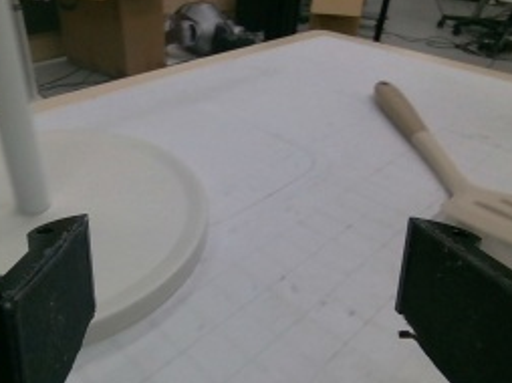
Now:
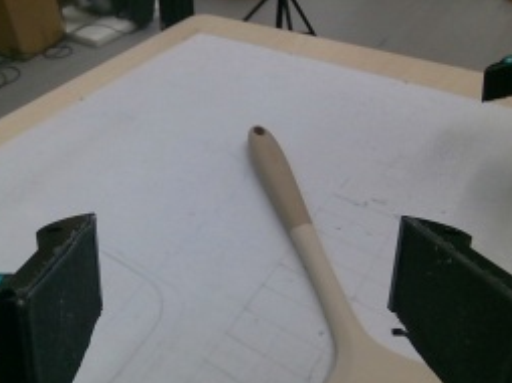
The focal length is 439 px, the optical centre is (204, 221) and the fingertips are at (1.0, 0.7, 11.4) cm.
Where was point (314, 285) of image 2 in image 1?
[432, 166]
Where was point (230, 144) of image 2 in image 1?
[357, 94]
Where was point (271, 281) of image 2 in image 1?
[397, 161]
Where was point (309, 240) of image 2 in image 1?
[428, 141]
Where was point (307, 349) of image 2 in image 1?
[426, 196]
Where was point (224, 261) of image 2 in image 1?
[359, 147]
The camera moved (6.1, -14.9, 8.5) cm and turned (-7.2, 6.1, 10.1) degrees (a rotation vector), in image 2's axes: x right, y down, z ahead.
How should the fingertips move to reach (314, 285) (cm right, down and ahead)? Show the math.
Same point in image 1: (432, 166)
Lens distortion: small
Without the rotation = (432, 166) rotated by (7.2, -6.1, -10.1) degrees = (364, 78)
Disparity in y = 78 - 285 = -207 px
Pixels from centre = 78 - 221 = -143 px
Depth = (focal length × move down - pixels from centre × move ahead) / disparity = (439 × (-14.9) - (-143) × 8.5) / (-207) = (-6541.1 - (-1215.5)) / (-207) = -5325.6 / (-207) = 25.7 cm
Right of the camera = (x - centre x) × depth / focal length = (314 - 204) × 25.7 / 439 = 6.4 cm
Down from the camera = (y - centre y) × depth / focal length = (285 - 221) × 25.7 / 439 = 3.7 cm
Offset = (right, down, depth) - fingertips = (6.4, 3.7, 25.7) - (1.0, 0.7, 11.4) = (5.4, 3.0, 14.3) cm
Between the fingers? no
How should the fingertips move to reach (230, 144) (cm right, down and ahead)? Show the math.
Same point in image 1: (357, 94)
Lens distortion: small
Without the rotation = (357, 94) rotated by (7.2, -6.1, -10.1) degrees = (283, 15)
Disparity in y = 15 - 144 = -129 px
Pixels from centre = 15 - 221 = -206 px
Depth = (focal length × move down - pixels from centre × move ahead) / disparity = (439 × (-14.9) - (-206) × 8.5) / (-129) = (-6541.1 - (-1751)) / (-129) = -4790.1 / (-129) = 37.1 cm
Right of the camera = (x - centre x) × depth / focal length = (230 - 204) × 37.1 / 439 = 2.2 cm
Down from the camera = (y - centre y) × depth / focal length = (144 - 221) × 37.1 / 439 = -6.5 cm
Offset = (right, down, depth) - fingertips = (2.2, -6.5, 37.1) - (1.0, 0.7, 11.4) = (1.2, -7.2, 25.7) cm
Between the fingers? no
